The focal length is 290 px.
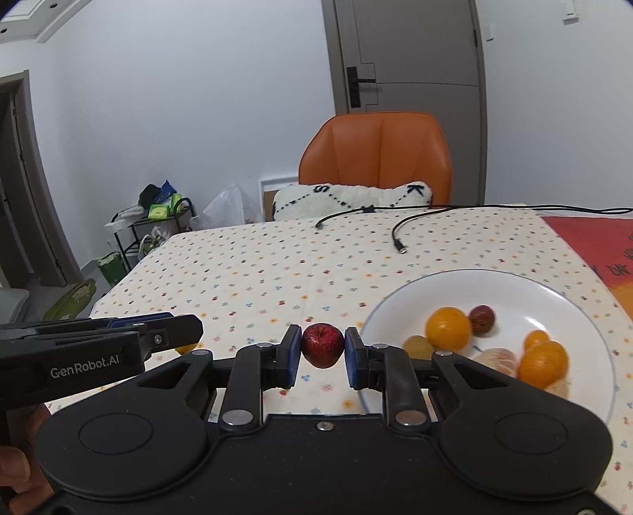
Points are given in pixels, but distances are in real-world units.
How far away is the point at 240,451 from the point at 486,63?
1.890 meters

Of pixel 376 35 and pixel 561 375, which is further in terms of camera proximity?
pixel 376 35

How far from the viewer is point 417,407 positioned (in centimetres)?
6.0

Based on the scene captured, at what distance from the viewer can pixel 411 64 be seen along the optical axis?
1323mm

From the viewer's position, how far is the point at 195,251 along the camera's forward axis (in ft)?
1.559

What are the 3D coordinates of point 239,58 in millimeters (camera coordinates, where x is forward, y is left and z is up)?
(1358, 494, 1168)

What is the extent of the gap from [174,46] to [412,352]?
6.683ft

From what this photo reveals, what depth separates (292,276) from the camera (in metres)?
0.372

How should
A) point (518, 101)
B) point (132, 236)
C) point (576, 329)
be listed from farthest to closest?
point (132, 236), point (518, 101), point (576, 329)

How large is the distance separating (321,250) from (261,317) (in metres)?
0.152

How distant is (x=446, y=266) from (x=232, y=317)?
260 mm

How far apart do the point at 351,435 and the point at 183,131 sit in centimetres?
198.1

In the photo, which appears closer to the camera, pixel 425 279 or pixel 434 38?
pixel 425 279

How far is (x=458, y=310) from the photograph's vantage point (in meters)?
0.220

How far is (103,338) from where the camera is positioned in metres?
0.090

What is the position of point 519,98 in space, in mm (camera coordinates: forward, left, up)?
(1006, -909, 766)

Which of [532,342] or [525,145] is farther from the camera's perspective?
[525,145]

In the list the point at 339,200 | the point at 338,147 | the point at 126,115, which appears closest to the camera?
the point at 339,200

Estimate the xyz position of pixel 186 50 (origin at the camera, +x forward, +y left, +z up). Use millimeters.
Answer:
(1314, 853, 1285)

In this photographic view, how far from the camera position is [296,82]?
143.4 cm

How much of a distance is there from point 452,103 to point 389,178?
3.251 feet

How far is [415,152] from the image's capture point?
79.2 cm

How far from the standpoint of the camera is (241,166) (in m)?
1.704
